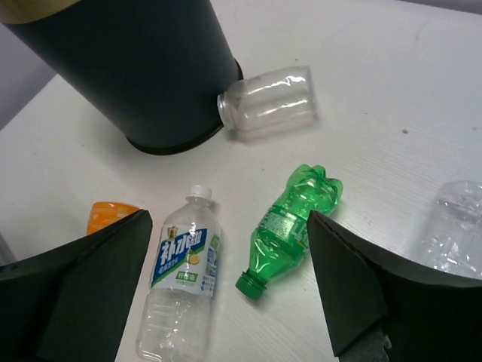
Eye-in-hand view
In the photo, is the small bottle @ <173, 333> further right or further left than the green plastic bottle @ <280, 237>?
left
gripper right or left of the blue label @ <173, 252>?
right
In image coordinates, must the green plastic bottle @ <280, 237> move up or down to reach the small bottle @ <173, 333>?
down
vertically in the picture, does the small bottle @ <173, 333> go down or up to reach the blue label?
up
